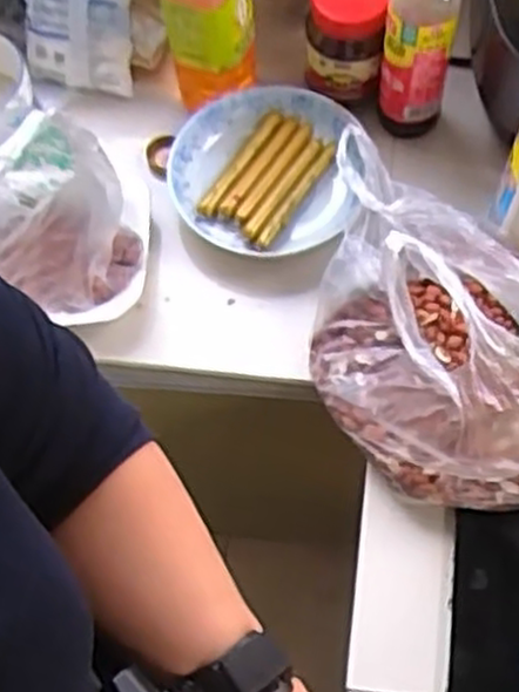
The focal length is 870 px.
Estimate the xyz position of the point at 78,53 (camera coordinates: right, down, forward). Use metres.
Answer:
(-0.178, -0.287, 0.884)

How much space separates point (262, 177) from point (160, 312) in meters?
0.162

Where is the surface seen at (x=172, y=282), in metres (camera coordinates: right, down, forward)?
(-0.082, -0.059, 0.830)

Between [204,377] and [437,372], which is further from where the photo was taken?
[204,377]

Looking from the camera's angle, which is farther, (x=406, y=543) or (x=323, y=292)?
(x=323, y=292)

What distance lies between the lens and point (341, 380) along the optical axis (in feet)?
2.363

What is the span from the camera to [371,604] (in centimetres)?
67.7

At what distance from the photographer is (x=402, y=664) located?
2.148 feet

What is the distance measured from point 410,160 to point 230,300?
23.8 cm

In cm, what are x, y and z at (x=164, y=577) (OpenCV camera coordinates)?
(-4.6, 11.3, 41.9)

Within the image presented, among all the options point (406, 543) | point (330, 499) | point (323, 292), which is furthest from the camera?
point (330, 499)

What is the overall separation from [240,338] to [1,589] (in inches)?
20.86

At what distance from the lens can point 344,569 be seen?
134.8 cm

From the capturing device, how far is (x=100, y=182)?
2.321ft

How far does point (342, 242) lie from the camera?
0.742 metres

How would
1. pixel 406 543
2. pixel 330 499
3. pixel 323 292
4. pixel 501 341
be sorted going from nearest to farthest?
pixel 501 341
pixel 406 543
pixel 323 292
pixel 330 499

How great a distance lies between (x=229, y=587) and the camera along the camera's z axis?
0.428 m

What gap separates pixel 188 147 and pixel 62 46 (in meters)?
0.163

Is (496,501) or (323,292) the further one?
(323,292)

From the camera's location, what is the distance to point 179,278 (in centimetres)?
83.7

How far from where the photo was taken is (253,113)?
2.862ft

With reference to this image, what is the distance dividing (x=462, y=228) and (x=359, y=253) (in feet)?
0.282

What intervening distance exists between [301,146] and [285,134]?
0.021 m
